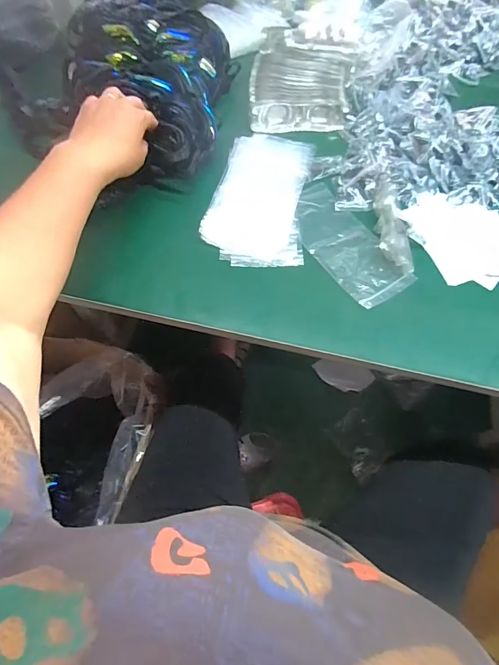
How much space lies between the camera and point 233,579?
8.74 inches

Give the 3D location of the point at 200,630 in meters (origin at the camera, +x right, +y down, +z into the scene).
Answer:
(-0.024, 0.147, 0.187)

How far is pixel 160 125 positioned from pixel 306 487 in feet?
3.584

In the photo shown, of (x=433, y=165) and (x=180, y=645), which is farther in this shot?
(x=433, y=165)

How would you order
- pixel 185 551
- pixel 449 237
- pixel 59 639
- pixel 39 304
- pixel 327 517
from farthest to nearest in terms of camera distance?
pixel 327 517 → pixel 449 237 → pixel 39 304 → pixel 185 551 → pixel 59 639

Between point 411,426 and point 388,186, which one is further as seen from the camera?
point 411,426

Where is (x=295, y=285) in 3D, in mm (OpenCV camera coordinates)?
(62, -64, 514)

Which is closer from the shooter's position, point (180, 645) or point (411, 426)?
point (180, 645)

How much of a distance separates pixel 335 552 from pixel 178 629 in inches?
8.80

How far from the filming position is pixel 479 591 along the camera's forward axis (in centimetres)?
77.1

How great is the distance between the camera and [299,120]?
633 millimetres

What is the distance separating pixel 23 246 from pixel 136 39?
17.03 inches

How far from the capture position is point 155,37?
57.3 centimetres

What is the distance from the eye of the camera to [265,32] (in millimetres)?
706

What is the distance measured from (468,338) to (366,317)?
0.136m

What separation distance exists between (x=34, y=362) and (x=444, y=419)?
122.2cm

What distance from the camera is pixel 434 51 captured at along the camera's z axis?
714mm

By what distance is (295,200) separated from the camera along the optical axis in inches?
22.00

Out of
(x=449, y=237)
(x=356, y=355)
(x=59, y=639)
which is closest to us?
(x=59, y=639)

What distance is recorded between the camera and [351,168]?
0.573 m

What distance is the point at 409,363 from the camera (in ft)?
1.596

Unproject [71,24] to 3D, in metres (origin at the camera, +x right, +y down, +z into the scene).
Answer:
(-0.284, -0.491, 0.604)

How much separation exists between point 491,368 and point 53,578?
1.682 feet
